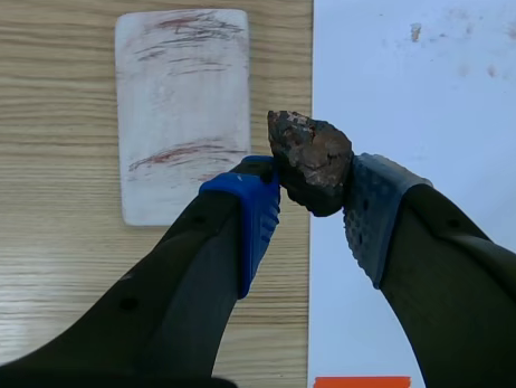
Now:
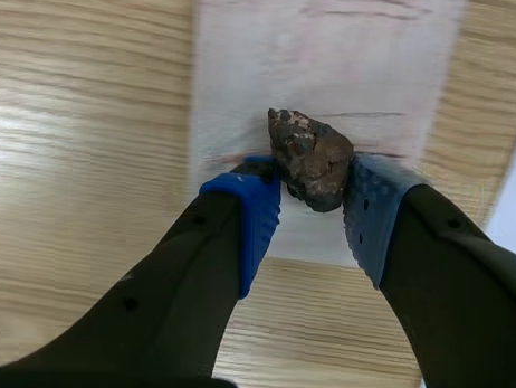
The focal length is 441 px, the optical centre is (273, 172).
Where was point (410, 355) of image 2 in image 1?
[295, 295]
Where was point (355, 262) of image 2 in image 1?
hidden
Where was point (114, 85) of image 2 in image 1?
[75, 134]
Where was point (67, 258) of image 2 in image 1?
[49, 261]
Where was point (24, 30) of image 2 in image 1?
[25, 113]
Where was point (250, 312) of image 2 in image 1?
hidden
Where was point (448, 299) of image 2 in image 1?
on the gripper
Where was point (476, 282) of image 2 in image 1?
on the gripper
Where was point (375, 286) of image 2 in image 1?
on the gripper
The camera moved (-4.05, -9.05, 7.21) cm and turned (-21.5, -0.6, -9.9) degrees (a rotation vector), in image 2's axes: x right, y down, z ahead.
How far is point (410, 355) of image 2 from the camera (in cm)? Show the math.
In image 1: (295, 295)
Lens distortion: small
With the camera's turn undone = (295, 295) rotated by (21.5, 0.6, 9.9) degrees = (292, 129)
Shift in y = 129 - 355 = -226 px
Pixels from centre = 129 - 172 = -43 px
Depth = (focal length * move down - pixels from centre * move ahead) / shift = (441 * (-9.05) - (-43) * 7.21) / (-226) = (-3991.05 - (-310.03)) / (-226) = -3681.02 / (-226) = 16.3 cm
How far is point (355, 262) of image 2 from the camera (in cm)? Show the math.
In image 1: hidden, so can't triangulate
Depth by eye: about 14.5 cm
